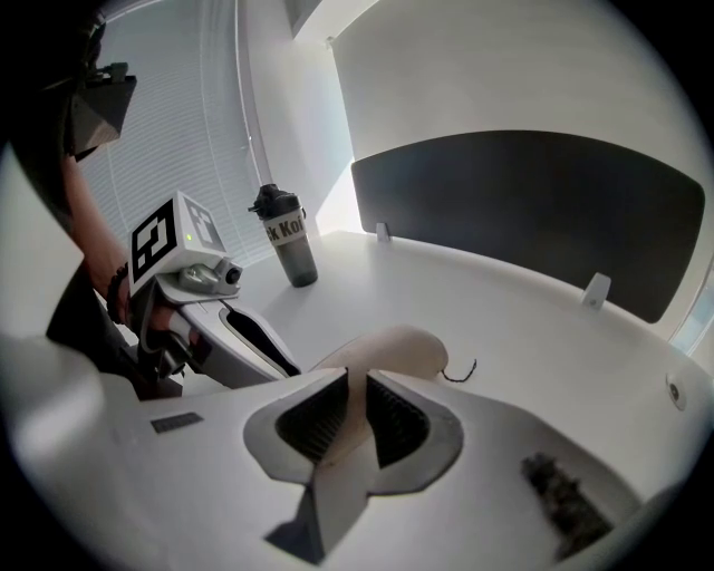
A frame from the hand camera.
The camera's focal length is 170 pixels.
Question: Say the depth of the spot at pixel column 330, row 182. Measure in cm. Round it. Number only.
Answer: 68

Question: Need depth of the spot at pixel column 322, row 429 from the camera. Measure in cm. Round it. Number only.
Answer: 8

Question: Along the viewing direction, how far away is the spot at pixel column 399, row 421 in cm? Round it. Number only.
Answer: 7

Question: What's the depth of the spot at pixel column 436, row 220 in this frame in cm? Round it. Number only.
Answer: 36

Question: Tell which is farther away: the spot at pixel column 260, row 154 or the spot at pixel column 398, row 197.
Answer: spot at pixel column 260, row 154

